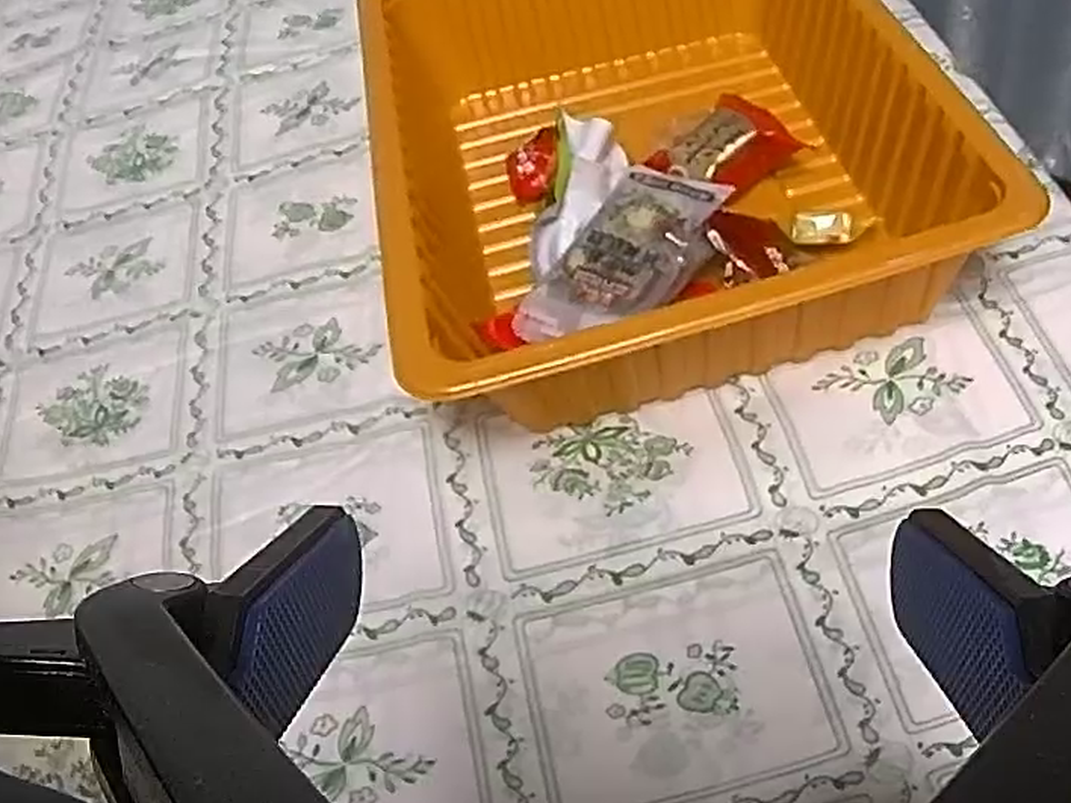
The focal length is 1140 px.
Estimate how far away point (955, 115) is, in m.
0.394
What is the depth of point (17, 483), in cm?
40.2
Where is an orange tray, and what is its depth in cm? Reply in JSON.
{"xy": [642, 18], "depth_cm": 55.2}
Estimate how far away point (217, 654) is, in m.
0.089
